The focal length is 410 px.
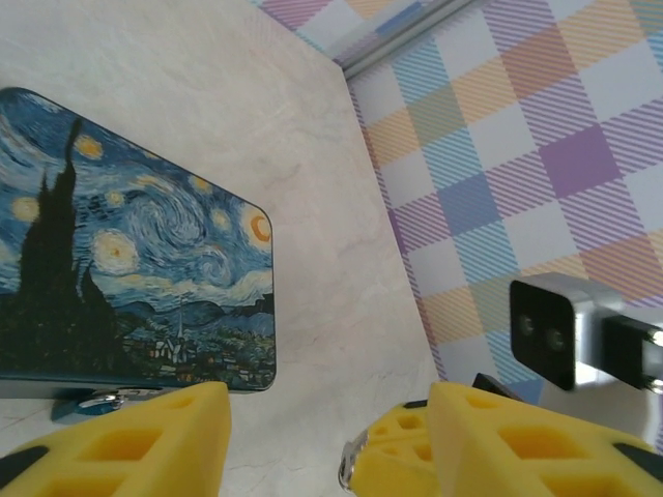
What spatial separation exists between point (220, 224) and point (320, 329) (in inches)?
8.54

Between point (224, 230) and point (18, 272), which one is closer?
point (18, 272)

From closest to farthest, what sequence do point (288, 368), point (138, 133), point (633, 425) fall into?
point (633, 425) → point (138, 133) → point (288, 368)

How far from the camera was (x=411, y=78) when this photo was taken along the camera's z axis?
2.500ft

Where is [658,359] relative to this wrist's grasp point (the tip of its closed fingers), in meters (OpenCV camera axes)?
(0.119, 0.004, 0.052)

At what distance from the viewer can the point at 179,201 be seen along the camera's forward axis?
0.779 feet

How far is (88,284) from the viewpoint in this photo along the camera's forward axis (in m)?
0.180

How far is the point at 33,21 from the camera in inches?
11.14

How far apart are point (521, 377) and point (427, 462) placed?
60.6cm

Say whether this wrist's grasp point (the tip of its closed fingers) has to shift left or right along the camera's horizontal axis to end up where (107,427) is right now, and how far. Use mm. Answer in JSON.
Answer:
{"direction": "left", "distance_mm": 39}

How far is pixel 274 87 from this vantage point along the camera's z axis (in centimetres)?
53.0

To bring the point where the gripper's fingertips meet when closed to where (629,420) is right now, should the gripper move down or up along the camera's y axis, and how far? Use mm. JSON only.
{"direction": "down", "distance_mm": 31}

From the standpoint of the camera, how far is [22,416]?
0.206 meters

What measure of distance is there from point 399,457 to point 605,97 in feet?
2.190

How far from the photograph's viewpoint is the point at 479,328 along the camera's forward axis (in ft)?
2.302

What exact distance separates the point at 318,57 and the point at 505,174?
37.1cm

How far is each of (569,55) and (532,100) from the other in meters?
0.079

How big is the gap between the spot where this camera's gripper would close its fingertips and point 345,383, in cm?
37.1

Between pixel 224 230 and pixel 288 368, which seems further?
pixel 288 368

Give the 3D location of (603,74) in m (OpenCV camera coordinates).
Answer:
(0.414, -0.262, 0.600)

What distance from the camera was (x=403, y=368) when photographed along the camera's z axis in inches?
22.50

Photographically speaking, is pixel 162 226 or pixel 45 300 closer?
pixel 45 300

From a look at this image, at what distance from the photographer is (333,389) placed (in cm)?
42.4

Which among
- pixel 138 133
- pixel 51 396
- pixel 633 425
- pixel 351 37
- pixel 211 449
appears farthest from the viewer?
pixel 351 37

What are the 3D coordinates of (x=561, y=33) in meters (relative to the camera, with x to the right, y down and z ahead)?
(0.369, -0.337, 0.627)

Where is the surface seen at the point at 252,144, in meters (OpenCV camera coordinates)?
(-0.081, -0.116, 0.449)

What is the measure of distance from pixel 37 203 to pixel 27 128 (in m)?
0.036
